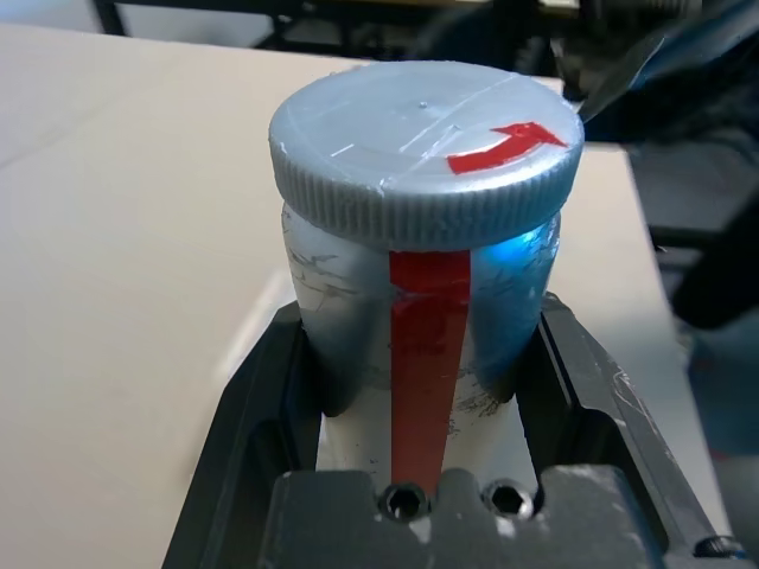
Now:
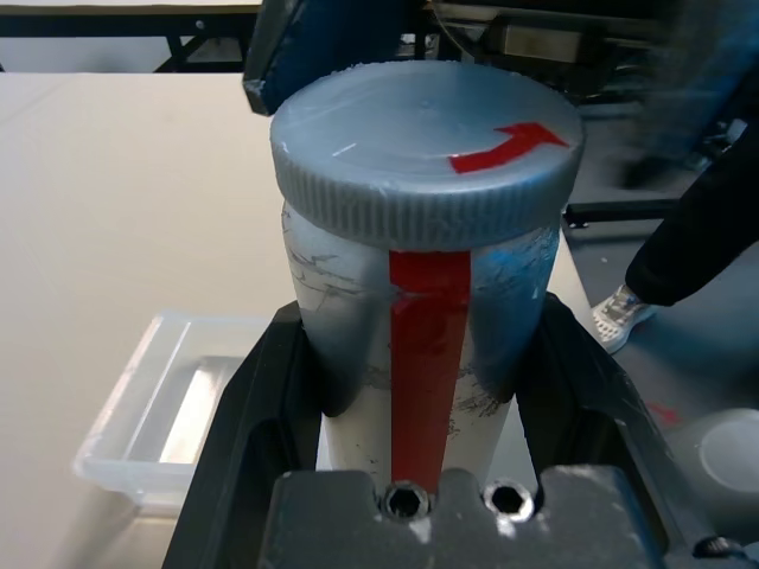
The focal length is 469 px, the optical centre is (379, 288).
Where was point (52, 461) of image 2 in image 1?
[181, 382]
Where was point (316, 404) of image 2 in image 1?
on the gripper
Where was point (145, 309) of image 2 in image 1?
[258, 269]
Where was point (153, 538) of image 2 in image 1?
hidden
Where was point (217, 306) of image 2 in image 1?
hidden
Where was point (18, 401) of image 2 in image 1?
[155, 329]
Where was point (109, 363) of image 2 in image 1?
[227, 310]
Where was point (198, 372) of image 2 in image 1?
hidden
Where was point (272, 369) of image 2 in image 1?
on the gripper
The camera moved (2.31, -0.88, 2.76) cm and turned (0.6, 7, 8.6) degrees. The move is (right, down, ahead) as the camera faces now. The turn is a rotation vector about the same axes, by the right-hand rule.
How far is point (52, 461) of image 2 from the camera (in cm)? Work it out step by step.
Match in image 1: (181, 382)
Lens distortion: small
Without the rotation = (181, 382) rotated by (-0.6, -7, -8.6) degrees = (127, 428)
Parallax in x = 127 - 52 = 75 px
Pixels from centre = 127 - 379 = -252 px
Depth = (focal length * move right - pixels from centre * move ahead) / parallax = (469 * 2.31 - (-252) * 2.76) / 75 = (1083.39 - (-695.52)) / 75 = 1778.91 / 75 = 23.7 cm
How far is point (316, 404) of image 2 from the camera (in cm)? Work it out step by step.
Match in image 1: it moves with the camera, so can't triangulate
Estimated depth: about 10.4 cm
